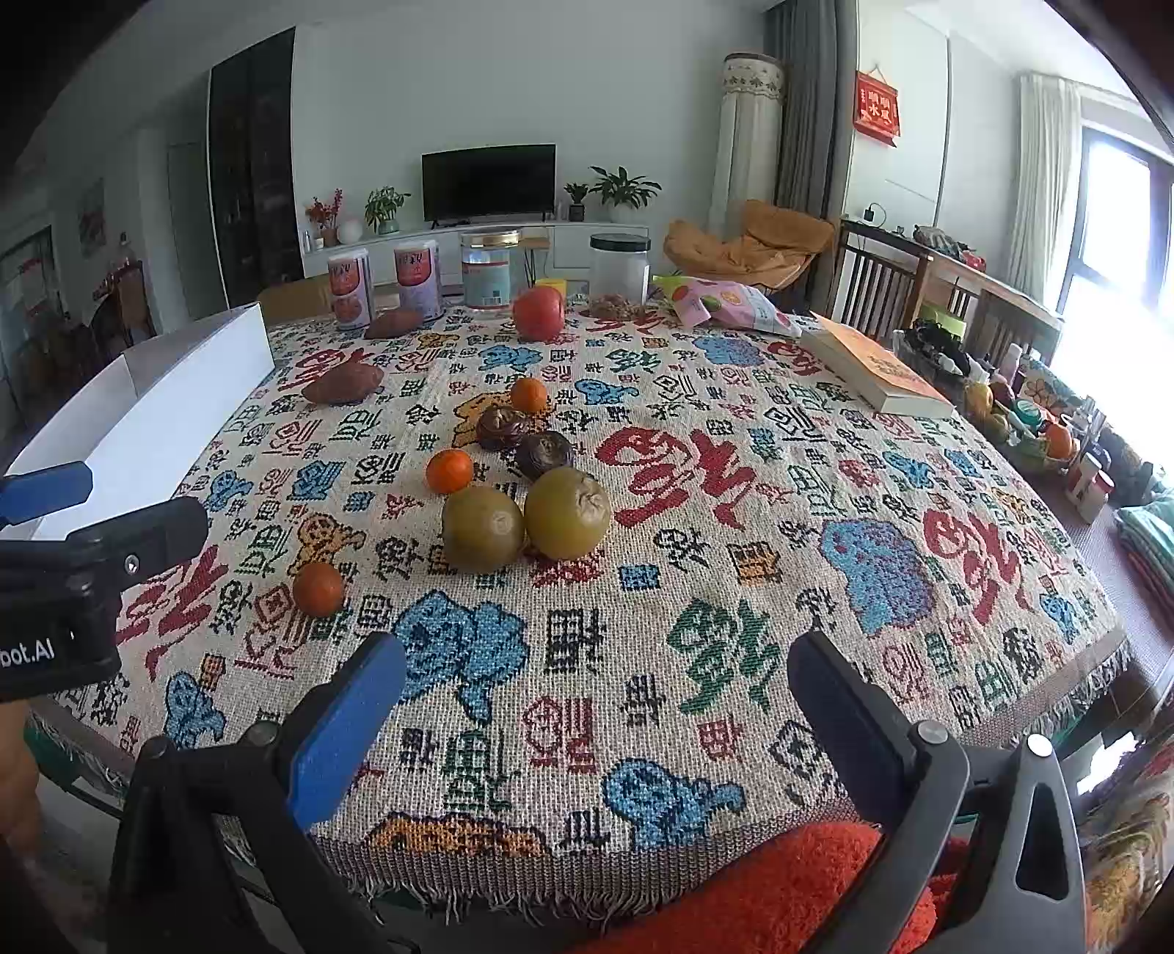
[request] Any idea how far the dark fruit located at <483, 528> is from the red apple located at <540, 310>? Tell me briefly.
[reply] Best guess: 34.7cm.
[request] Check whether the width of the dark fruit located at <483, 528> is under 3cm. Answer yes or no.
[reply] no
